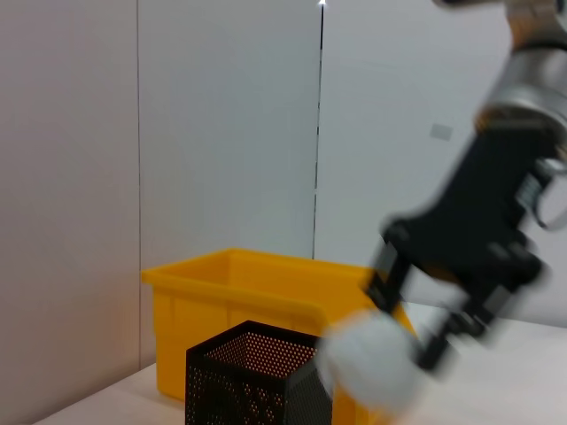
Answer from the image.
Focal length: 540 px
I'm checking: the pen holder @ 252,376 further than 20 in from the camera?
Nope
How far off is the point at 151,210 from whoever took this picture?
Looks like 56.8 cm.
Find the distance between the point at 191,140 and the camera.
The camera is 61.2 cm from the point at 191,140.
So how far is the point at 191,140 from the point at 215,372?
Just about 34.6 cm.
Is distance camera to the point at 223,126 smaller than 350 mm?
Nope
